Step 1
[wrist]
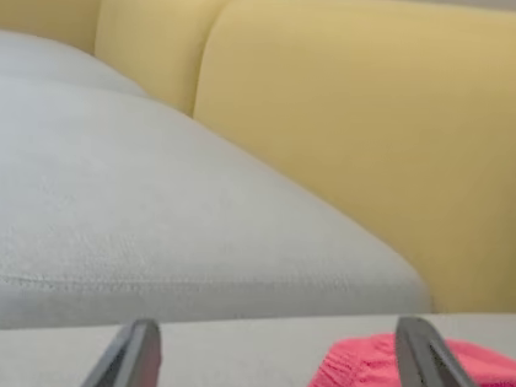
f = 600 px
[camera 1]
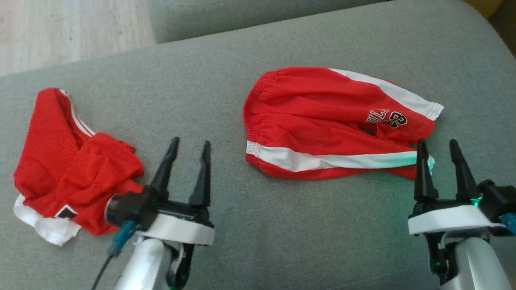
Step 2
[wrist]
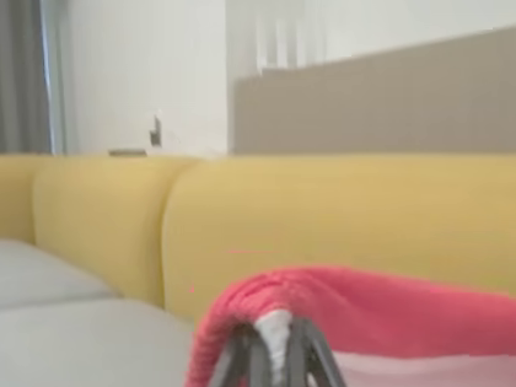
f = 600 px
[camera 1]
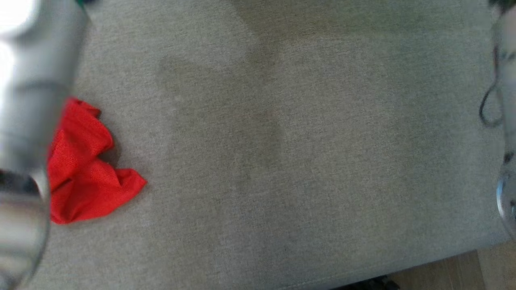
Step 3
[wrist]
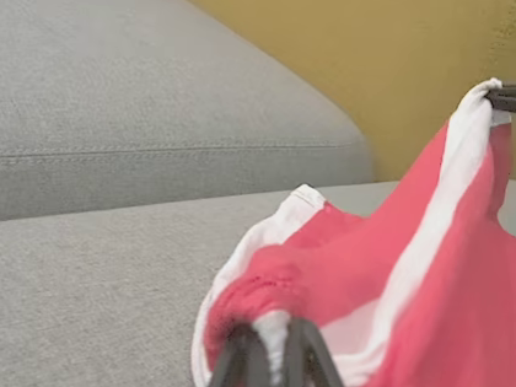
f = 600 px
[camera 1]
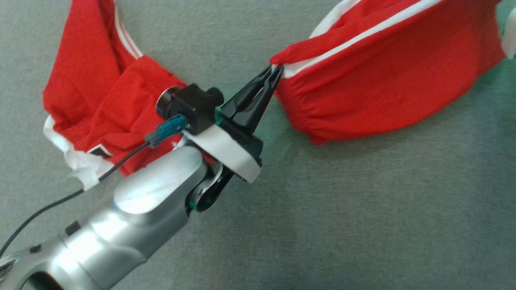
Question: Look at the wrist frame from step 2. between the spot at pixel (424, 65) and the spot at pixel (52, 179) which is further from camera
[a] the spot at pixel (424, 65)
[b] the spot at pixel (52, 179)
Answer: [b] the spot at pixel (52, 179)

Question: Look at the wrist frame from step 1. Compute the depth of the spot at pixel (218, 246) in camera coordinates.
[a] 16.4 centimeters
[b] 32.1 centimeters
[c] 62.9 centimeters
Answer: [c] 62.9 centimeters

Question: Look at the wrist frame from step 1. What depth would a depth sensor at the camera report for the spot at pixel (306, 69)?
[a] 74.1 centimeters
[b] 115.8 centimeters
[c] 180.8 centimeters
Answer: [b] 115.8 centimeters

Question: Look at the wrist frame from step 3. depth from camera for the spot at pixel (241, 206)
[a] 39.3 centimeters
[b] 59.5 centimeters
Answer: [a] 39.3 centimeters

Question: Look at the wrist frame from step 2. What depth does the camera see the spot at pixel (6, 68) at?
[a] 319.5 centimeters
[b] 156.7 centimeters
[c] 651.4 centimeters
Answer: [a] 319.5 centimeters

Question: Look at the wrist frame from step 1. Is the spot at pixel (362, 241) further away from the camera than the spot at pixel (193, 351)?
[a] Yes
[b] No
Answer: [a] Yes

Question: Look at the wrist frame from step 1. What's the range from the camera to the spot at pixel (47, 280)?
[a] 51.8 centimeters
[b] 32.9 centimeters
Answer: [a] 51.8 centimeters

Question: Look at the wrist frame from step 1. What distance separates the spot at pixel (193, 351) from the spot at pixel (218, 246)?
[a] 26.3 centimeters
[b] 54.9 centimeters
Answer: [a] 26.3 centimeters

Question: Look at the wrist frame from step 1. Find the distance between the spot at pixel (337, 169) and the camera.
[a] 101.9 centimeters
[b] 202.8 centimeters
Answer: [a] 101.9 centimeters

